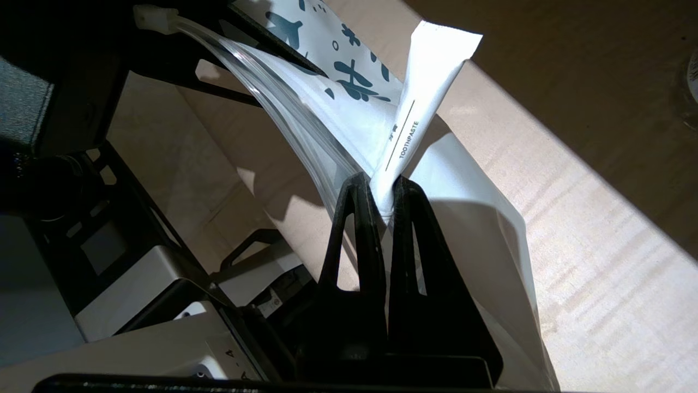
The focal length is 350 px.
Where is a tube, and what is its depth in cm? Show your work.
Position in the image: (442, 47)
Edge pixels: (370, 188), (450, 28)
Span in pixels = √((450 − 370)² + (188 − 28)²) = 179 px
True span ≈ 5.1 cm
Distance from the camera = focal length × true span / span in pixels = 350 × 5.1 / 179 = 10.0 cm
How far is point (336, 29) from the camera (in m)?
0.160
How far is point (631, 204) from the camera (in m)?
0.230
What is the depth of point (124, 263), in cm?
43.4
